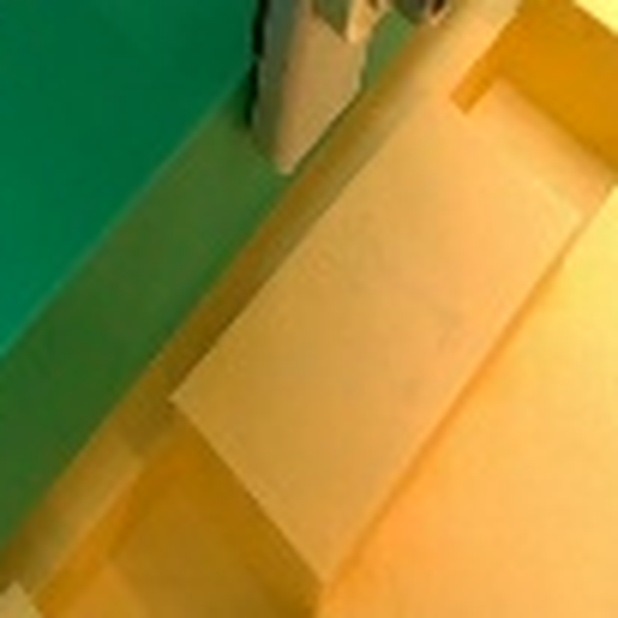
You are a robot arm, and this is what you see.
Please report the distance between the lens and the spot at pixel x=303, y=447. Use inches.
6.1 in
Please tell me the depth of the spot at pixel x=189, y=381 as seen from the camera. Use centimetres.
15.7 cm
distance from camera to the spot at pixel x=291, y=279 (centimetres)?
16.6 cm
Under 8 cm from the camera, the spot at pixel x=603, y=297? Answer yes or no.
no
